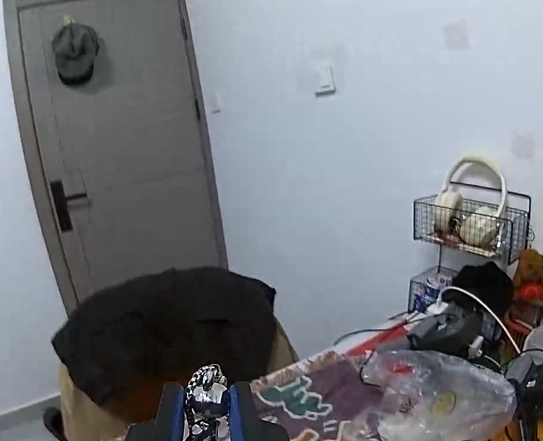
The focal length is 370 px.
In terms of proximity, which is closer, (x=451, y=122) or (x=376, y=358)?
(x=376, y=358)

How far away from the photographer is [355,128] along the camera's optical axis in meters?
1.104

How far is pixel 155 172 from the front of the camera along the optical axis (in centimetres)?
171.4

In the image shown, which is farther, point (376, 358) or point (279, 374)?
point (279, 374)

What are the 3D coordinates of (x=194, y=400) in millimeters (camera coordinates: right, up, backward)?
(-25, -59, -109)

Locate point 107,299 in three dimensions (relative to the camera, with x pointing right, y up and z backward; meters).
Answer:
(-0.354, -0.165, -0.725)

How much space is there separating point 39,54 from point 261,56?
96.2 centimetres

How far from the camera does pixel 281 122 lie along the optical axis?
137.8 centimetres

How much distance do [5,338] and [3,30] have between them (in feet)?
4.811

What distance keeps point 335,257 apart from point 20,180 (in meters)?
1.343

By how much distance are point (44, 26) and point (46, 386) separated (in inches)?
70.42

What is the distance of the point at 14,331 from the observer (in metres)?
1.353

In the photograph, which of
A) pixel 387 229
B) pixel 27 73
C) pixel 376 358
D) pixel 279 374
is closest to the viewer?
pixel 376 358

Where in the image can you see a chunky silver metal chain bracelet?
(205, 423)

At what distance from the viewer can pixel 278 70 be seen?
130.4 cm

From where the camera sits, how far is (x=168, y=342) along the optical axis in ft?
2.338

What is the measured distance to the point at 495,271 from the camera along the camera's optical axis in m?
0.740

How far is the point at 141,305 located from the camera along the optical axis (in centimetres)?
72.3
